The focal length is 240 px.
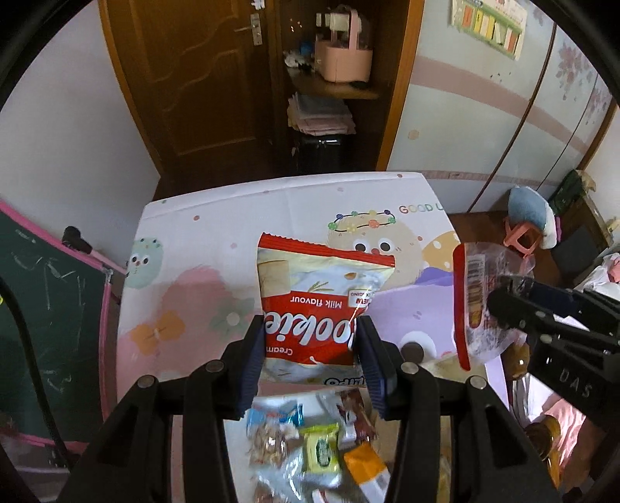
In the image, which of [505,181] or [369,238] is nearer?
[369,238]

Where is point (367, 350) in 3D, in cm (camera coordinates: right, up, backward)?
(2.4, -3.6, -9.0)

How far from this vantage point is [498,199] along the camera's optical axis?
121.5 cm

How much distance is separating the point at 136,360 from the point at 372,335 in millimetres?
395

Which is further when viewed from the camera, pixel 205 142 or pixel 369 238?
pixel 205 142

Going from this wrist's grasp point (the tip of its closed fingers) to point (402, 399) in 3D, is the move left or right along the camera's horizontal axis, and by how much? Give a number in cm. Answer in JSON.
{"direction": "right", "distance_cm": 3.1}

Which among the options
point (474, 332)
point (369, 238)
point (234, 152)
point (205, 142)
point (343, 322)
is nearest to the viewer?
point (343, 322)

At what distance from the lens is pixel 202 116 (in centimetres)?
110.7

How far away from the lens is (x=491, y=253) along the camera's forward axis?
13.1 cm

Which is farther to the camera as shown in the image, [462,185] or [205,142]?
[205,142]

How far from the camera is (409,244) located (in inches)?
15.82

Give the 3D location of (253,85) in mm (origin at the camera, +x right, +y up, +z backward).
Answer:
(-303, 972, -1017)

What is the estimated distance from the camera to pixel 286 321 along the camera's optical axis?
107mm

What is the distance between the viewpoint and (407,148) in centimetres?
83.8

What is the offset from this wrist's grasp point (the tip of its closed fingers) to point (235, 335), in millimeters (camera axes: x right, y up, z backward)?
(-107, -72, -195)

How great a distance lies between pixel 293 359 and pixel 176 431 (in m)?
0.311

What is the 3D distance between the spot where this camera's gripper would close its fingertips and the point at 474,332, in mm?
116

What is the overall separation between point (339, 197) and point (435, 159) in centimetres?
76.3

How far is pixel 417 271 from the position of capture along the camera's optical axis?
37.5 cm

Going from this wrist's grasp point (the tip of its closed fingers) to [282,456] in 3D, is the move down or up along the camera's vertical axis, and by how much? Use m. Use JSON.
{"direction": "down", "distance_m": 0.187}

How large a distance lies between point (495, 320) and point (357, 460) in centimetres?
20.3

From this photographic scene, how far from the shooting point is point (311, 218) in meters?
0.426

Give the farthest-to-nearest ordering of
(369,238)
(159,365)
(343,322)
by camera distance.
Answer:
(369,238), (159,365), (343,322)

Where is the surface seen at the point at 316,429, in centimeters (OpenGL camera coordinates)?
(0.9, -19.9, -23.4)

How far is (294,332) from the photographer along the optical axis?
106 mm

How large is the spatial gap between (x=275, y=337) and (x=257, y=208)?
36.9cm

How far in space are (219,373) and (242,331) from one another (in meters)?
0.273
